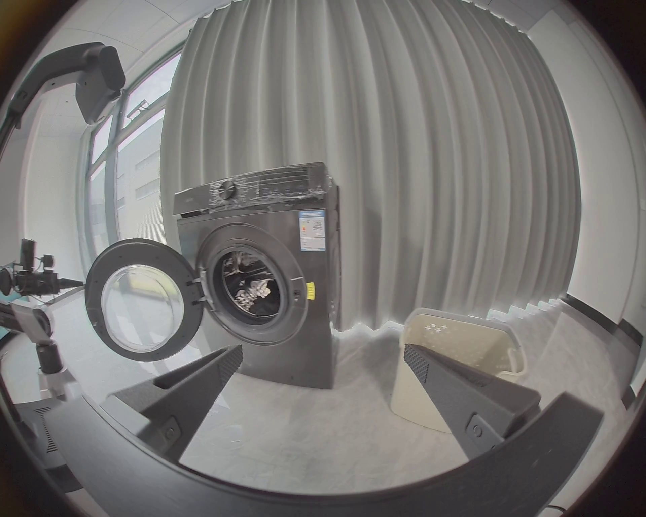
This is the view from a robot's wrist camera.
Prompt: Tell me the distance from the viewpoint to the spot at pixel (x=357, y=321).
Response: 105.0 centimetres

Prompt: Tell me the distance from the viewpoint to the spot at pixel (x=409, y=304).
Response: 95.1 centimetres

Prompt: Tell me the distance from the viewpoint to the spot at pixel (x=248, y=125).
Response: 81.0 centimetres

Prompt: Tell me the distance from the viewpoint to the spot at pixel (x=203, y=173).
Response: 85.5 centimetres

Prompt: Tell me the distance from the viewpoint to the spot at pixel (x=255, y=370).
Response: 66.1 centimetres

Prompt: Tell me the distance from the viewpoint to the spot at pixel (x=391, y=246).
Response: 89.8 centimetres

